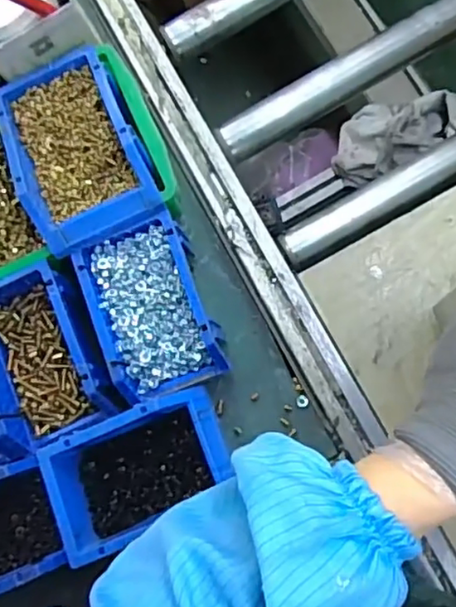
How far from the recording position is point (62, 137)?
583mm

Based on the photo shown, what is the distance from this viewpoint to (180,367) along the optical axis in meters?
0.566

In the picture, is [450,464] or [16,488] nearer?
[450,464]

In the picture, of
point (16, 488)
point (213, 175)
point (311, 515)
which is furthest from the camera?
point (213, 175)

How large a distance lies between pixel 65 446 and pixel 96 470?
59 mm

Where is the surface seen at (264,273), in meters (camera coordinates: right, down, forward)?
(0.039, -0.031, 0.628)

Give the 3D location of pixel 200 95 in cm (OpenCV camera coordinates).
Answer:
(-6.4, -48.2, 139.1)

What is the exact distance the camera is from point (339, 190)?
896 millimetres

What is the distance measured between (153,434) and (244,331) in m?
0.131

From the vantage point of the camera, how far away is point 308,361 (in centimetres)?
60.7

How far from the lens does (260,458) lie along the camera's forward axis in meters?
0.285

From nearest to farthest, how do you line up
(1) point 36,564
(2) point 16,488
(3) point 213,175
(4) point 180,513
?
(4) point 180,513
(1) point 36,564
(2) point 16,488
(3) point 213,175

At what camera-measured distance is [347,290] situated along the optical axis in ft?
2.008

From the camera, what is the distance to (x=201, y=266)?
620 mm

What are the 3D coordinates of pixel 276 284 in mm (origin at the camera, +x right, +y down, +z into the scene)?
(50, -20, 625)

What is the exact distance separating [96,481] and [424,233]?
15.82 inches

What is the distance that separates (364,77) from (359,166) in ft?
0.665

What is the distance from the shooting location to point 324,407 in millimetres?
598

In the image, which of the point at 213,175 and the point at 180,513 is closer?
the point at 180,513

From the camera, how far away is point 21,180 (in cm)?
54.4

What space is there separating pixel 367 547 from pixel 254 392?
0.338m

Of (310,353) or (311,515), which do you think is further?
(310,353)

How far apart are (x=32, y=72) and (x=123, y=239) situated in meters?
0.196
